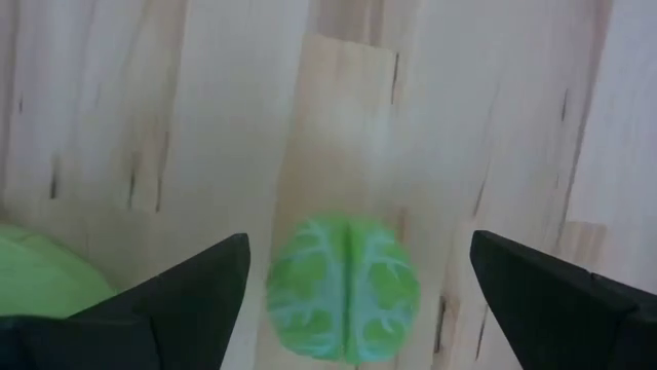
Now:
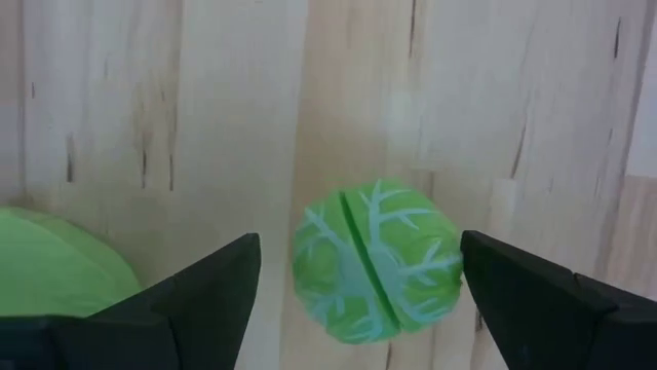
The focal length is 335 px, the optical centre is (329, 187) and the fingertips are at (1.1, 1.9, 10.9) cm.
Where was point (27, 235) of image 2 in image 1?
[11, 256]
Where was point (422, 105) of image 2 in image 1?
[399, 146]
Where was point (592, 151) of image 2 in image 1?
[541, 198]
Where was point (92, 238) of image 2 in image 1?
[72, 256]
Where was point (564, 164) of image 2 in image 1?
[517, 208]
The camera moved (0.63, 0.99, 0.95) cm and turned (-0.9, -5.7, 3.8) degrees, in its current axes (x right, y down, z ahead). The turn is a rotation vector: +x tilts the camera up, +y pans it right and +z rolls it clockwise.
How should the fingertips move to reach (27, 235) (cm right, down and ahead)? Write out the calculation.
Same point in image 1: (11, 256)
Lens distortion: small
Without the rotation = (11, 256) rotated by (0.9, 5.7, -3.8) degrees = (74, 263)
Shift in x = 74 - 27 = 47 px
Pixels from centre = 74 - 329 = -255 px
Depth = (focal length * move right - pixels from centre * move ahead) / shift = (335 * 0.63 - (-255) * 0.95) / 47 = (211.05 - (-242.25)) / 47 = 453.3 / 47 = 9.6 cm
Right of the camera = (x - centre x) * depth / focal length = (27 - 329) * 9.6 / 335 = -8.7 cm
Down from the camera = (y - centre y) * depth / focal length = (235 - 187) * 9.6 / 335 = 1.4 cm
Offset = (right, down, depth) - fingertips = (-8.7, 1.4, 9.6) - (1.1, 1.9, 10.9) = (-9.8, -0.5, -1.3) cm
Is that point where the fingertips would close? no
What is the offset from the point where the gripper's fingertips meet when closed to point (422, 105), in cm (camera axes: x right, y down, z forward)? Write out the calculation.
Same point in image 1: (399, 146)
Lens distortion: small
Without the rotation = (399, 146) rotated by (0.9, 5.7, -3.8) degrees = (432, 134)
Shift in y = 134 - 105 = 29 px
Pixels from centre = 134 - 187 = -53 px
Depth = (focal length * move down - pixels from centre * move ahead) / shift = (335 * 0.99 - (-53) * 0.95) / 29 = (331.65 - (-50.35)) / 29 = 382 / 29 = 13.2 cm
Right of the camera = (x - centre x) * depth / focal length = (422 - 329) * 13.2 / 335 = 3.7 cm
Down from the camera = (y - centre y) * depth / focal length = (105 - 187) * 13.2 / 335 = -3.2 cm
Offset = (right, down, depth) - fingertips = (3.7, -3.2, 13.2) - (1.1, 1.9, 10.9) = (2.6, -5.1, 2.3) cm
Is that point where the fingertips would close? no
